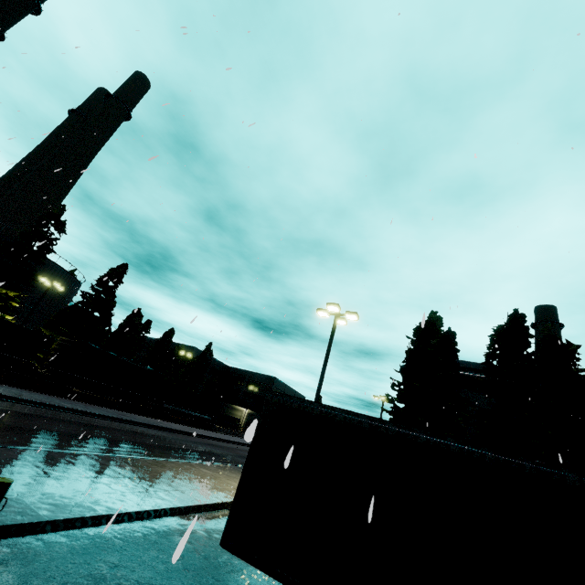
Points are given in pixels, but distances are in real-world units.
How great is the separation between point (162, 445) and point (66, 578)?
1733cm

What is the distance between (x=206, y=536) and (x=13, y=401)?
17897mm

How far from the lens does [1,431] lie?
11.5m

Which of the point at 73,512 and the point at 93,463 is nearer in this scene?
the point at 73,512

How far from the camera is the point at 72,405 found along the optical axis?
23.2 meters

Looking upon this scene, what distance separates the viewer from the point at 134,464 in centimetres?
1195

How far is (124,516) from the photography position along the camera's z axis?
24.1ft

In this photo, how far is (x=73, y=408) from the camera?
2191cm

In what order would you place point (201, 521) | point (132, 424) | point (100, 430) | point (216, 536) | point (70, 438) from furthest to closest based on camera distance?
1. point (132, 424)
2. point (100, 430)
3. point (70, 438)
4. point (201, 521)
5. point (216, 536)

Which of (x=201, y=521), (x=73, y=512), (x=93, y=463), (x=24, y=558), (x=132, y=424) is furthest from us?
(x=132, y=424)

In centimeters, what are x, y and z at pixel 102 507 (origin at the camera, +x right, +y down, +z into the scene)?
(-466, 529, 718)

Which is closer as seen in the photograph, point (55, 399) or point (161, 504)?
point (161, 504)

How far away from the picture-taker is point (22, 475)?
750 cm

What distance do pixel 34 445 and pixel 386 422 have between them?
44.4ft

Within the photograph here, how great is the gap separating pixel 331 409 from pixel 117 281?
145 ft

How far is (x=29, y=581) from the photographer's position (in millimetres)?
4406

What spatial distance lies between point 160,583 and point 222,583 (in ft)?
4.38

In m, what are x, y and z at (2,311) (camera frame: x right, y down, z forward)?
(-32.46, 2.10, 32.72)

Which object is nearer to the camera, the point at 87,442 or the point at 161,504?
the point at 161,504

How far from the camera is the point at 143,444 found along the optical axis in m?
18.3

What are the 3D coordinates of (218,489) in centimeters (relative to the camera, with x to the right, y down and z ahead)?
(-312, 835, 1241)

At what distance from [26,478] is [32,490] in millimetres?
813

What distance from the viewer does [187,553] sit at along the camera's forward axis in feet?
22.1
